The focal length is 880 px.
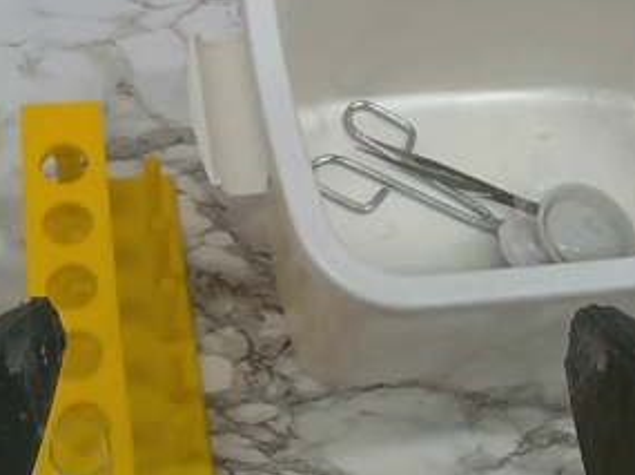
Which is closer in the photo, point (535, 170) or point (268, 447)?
point (268, 447)

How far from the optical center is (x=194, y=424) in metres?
0.449

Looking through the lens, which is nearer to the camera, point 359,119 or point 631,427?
point 631,427

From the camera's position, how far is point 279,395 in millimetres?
476

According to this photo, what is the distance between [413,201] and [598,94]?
16.7 centimetres

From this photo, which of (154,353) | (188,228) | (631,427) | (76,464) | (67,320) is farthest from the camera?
(188,228)

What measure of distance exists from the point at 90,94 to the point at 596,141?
33.2 cm

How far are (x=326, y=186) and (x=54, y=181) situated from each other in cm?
16.8

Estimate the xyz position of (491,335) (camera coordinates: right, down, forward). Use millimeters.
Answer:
(83, 46, 413)

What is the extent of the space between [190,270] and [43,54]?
0.574 feet

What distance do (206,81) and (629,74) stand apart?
1.103 feet

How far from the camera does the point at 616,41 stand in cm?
55.7

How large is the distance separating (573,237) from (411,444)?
6.05 inches

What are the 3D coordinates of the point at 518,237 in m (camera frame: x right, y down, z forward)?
(0.120, 0.000, 0.517)

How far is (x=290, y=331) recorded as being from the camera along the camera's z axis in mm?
480

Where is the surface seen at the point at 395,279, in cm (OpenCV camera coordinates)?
(2.9, 1.5, 31.9)

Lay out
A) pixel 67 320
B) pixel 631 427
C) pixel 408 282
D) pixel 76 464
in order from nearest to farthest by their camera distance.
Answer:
pixel 631 427 → pixel 408 282 → pixel 76 464 → pixel 67 320

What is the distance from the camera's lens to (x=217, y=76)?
14.99 inches

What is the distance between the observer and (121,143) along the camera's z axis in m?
0.531

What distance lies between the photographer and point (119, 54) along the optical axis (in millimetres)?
561

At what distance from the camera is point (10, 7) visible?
564mm

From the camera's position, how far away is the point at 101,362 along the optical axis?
0.380m

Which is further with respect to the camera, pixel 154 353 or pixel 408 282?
pixel 154 353
